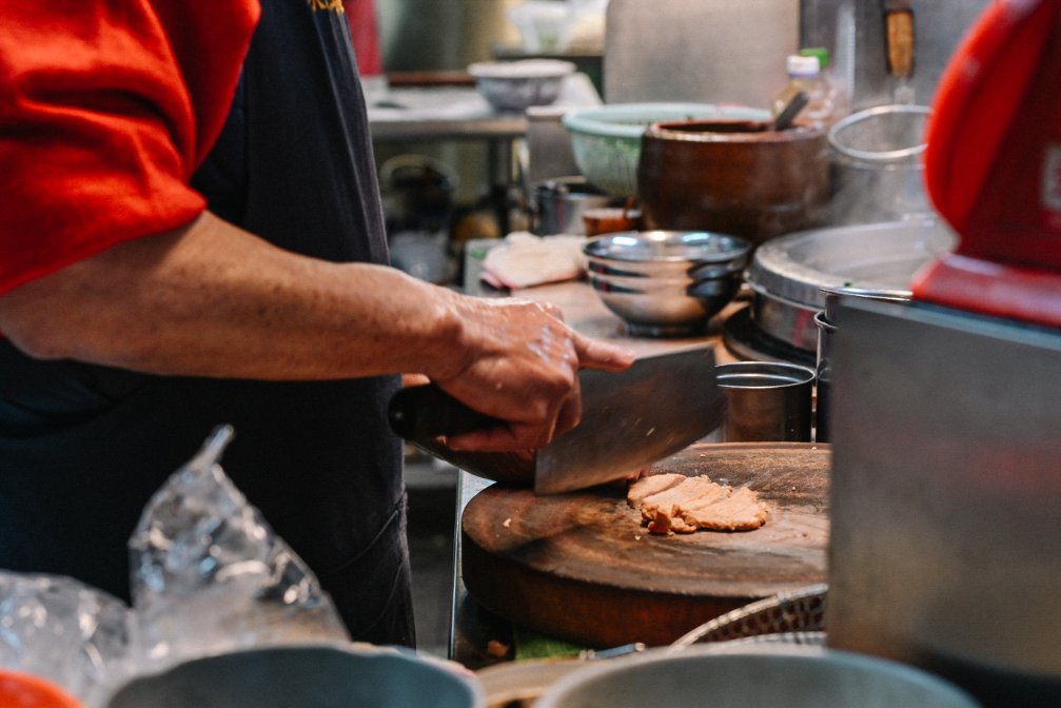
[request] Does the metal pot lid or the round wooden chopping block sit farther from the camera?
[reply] the metal pot lid
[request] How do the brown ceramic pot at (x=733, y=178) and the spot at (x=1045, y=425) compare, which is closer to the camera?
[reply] the spot at (x=1045, y=425)
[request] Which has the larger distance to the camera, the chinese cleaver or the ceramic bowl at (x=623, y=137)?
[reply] the ceramic bowl
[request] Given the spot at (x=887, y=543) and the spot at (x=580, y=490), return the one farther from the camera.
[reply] the spot at (x=580, y=490)
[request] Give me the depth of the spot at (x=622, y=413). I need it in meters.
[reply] approximately 1.74m
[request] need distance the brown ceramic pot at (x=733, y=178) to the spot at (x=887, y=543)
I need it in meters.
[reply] approximately 1.29m
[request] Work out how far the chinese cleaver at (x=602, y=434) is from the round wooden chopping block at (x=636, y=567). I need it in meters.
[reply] approximately 0.16m
